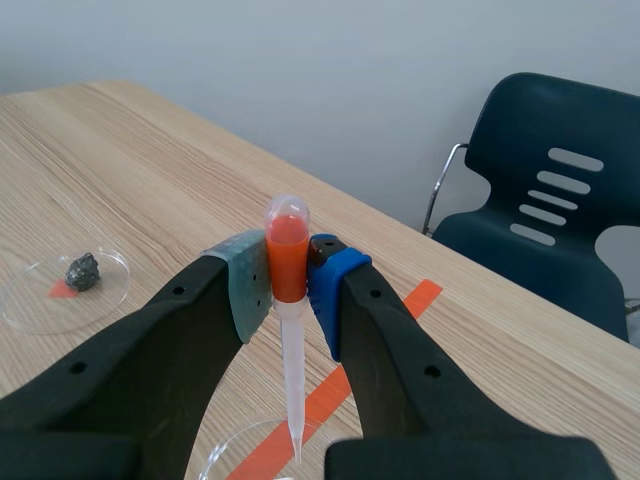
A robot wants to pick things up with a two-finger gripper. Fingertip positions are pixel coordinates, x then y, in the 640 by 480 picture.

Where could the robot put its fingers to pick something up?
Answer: [[51, 280], [114, 272]]

